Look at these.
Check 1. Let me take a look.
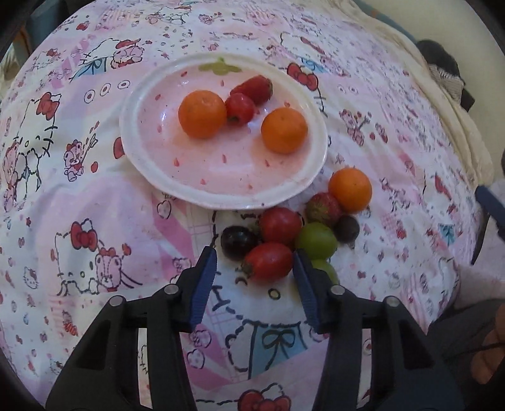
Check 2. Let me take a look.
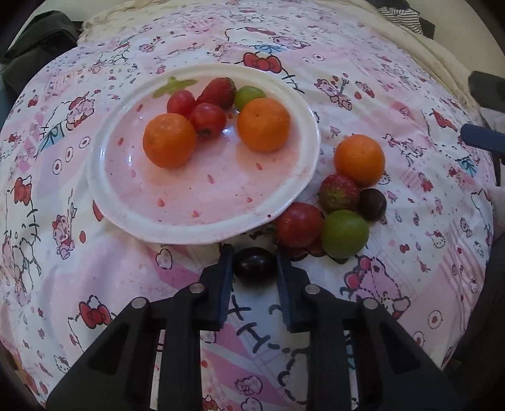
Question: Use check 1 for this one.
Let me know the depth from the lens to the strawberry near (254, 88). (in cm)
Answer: 17.9

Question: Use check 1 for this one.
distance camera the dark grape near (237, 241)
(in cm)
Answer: 13.2

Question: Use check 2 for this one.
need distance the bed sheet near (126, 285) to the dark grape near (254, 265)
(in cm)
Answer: 8.3

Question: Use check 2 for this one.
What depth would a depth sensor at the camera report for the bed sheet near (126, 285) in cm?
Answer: 9.6

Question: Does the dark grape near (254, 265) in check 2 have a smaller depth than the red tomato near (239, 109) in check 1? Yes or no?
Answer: yes

